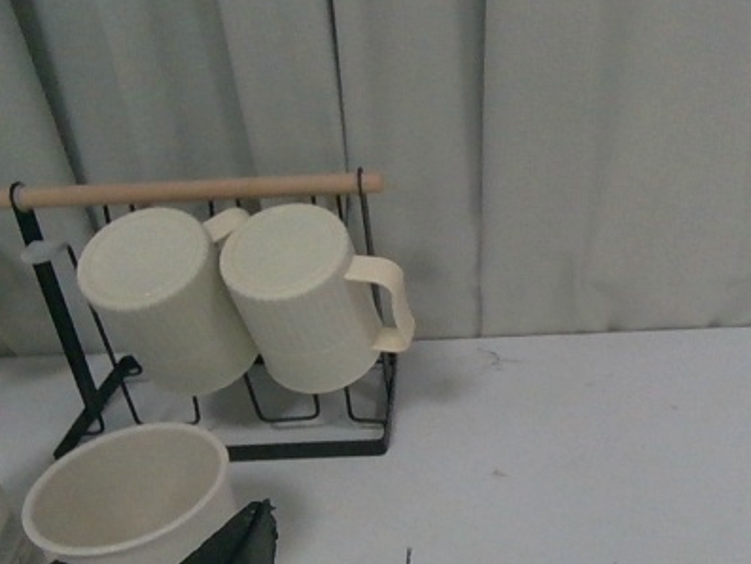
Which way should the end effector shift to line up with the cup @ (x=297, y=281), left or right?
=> left
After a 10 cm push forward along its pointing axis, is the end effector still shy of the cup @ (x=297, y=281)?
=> yes
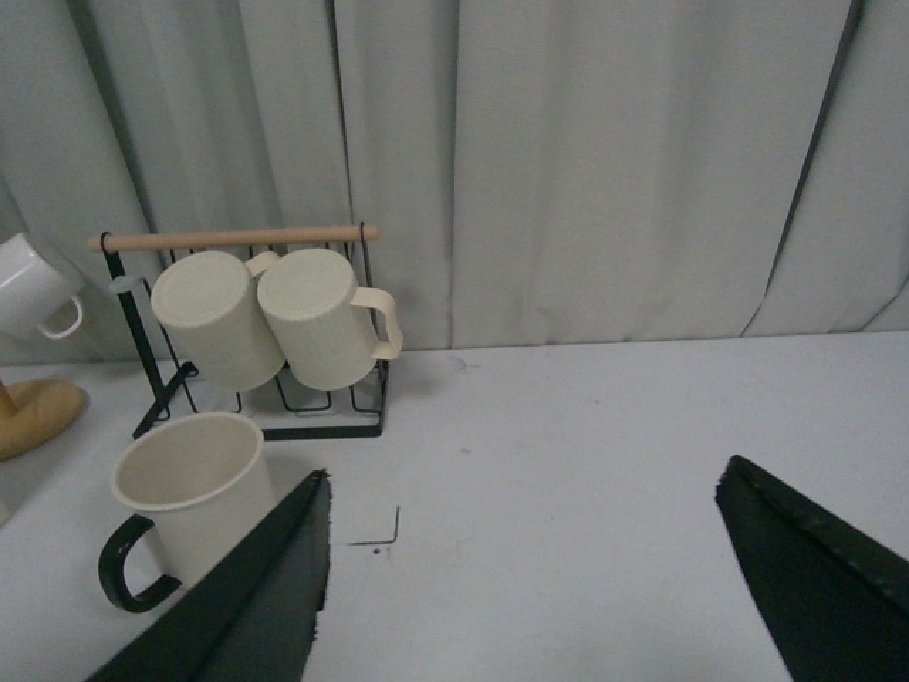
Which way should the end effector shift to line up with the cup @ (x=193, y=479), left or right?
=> left
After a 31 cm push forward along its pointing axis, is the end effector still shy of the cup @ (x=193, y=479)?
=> no
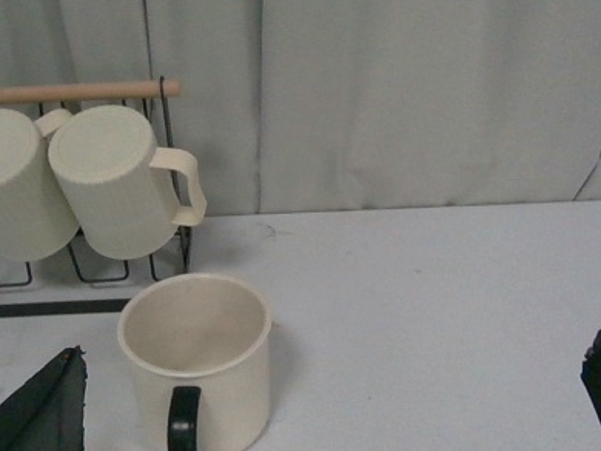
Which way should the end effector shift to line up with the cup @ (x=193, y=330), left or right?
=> left
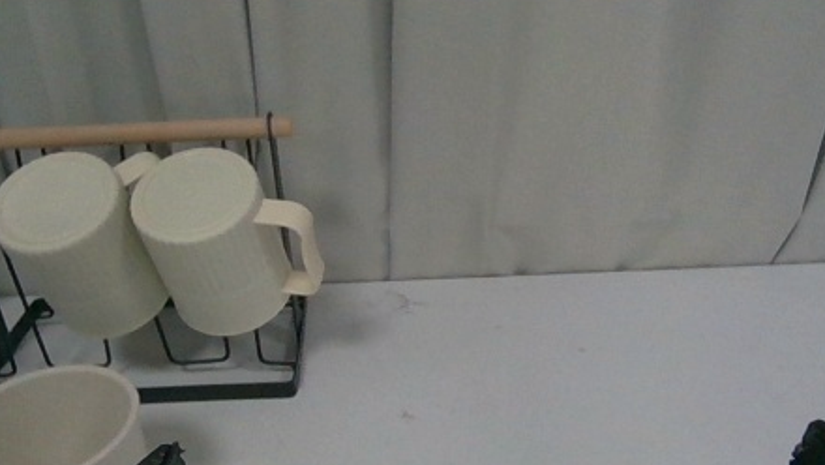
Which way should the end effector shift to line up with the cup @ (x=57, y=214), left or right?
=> left
